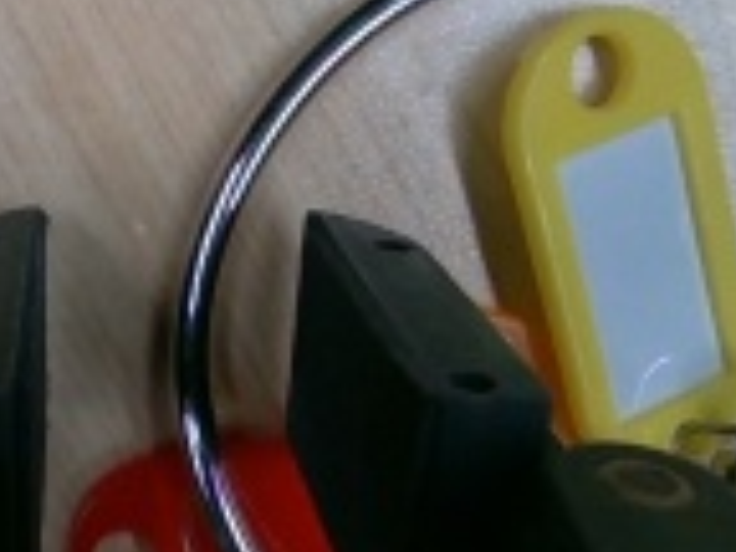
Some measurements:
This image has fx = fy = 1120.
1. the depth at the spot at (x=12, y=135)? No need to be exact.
Around 10 cm
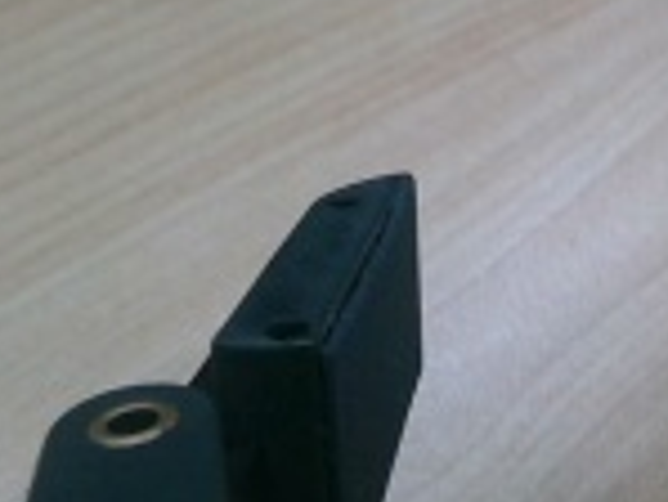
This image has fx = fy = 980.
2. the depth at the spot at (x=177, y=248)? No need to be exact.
Around 17 cm
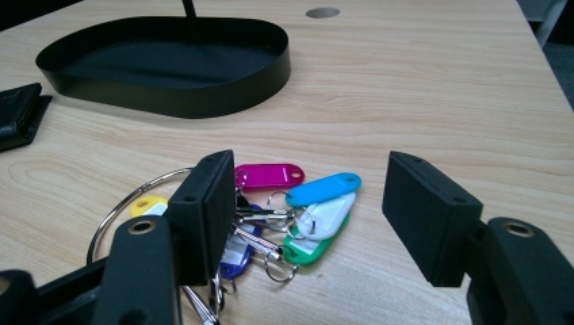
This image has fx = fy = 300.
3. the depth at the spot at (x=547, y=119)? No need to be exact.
Around 21 cm
